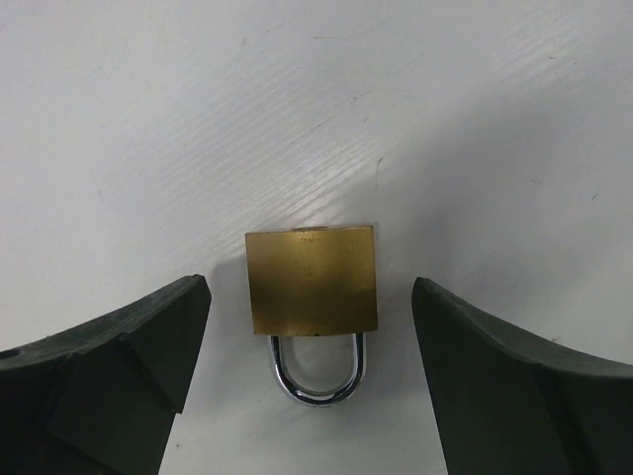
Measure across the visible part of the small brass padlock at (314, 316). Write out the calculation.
Real size ≈ 4.7 cm
Opposite edges: (253, 321), (376, 313)
Size in pixels = √((376 - 253)² + (321 - 313)²) = 123 px
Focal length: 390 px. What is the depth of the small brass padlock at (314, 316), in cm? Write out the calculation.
Depth = focal length · real size / size in pixels = 390 · 4.7 / 123 = 14.9 cm
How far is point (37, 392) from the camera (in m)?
0.062
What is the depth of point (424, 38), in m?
0.145
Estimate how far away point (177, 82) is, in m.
0.158
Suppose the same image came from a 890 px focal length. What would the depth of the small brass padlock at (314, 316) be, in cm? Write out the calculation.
Depth = focal length · real size / size in pixels = 890 · 4.7 / 123 = 34.0 cm
